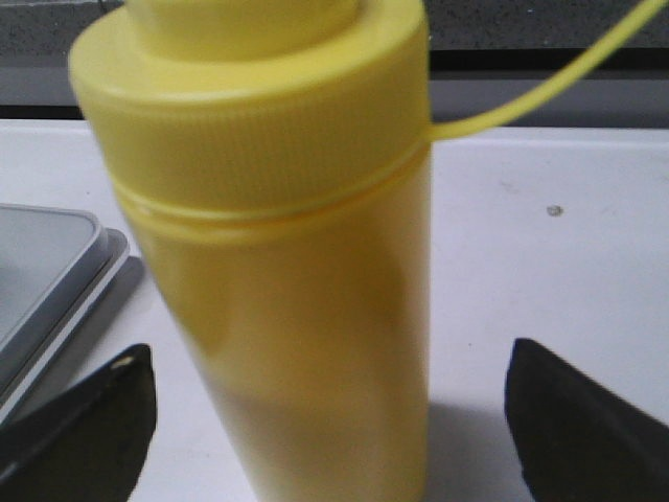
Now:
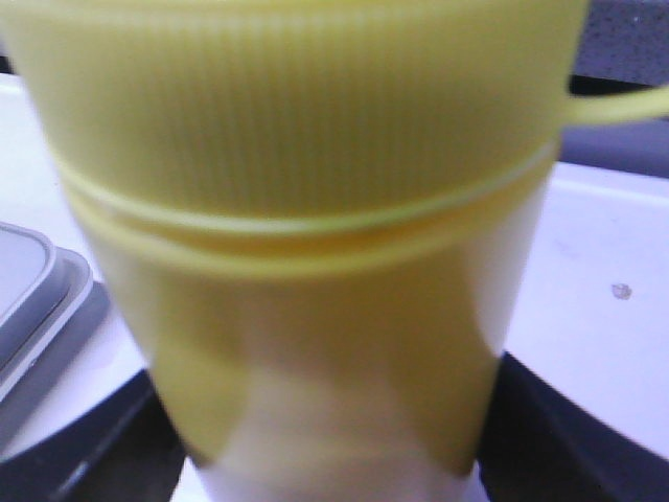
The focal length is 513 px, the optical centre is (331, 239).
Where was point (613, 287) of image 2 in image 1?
[547, 209]
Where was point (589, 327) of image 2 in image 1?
[528, 239]
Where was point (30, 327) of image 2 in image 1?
[86, 280]
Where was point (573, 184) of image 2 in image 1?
[513, 141]
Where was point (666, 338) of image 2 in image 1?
[591, 238]
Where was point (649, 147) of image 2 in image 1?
[572, 103]
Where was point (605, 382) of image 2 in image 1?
[542, 273]
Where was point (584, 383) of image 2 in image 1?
[525, 276]
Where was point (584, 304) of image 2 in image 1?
[524, 223]
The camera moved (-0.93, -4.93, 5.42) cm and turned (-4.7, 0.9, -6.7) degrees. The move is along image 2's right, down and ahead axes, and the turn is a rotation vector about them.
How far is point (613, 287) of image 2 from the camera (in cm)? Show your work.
In image 1: (547, 209)
Lens distortion: small
With the camera's turn undone = (547, 209) rotated by (4.7, -0.9, 6.7) degrees = (543, 192)
Parallax in y = 192 - 287 = -95 px
Pixels from centre = 192 - 239 = -47 px
Depth = (focal length * move down - pixels from centre * move ahead) / parallax = (513 * (-4.93) - (-47) * 5.42) / (-95) = (-2529.09 - (-254.74)) / (-95) = -2274.35 / (-95) = 23.9 cm
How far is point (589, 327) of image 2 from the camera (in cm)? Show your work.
In image 1: (528, 239)
Lens distortion: small
With the camera's turn undone = (528, 239) rotated by (4.7, -0.9, 6.7) degrees = (520, 220)
Parallax in y = 220 - 327 = -107 px
Pixels from centre = 220 - 239 = -19 px
Depth = (focal length * move down - pixels from centre * move ahead) / parallax = (513 * (-4.93) - (-19) * 5.42) / (-107) = (-2529.09 - (-102.98)) / (-107) = -2426.11 / (-107) = 22.7 cm
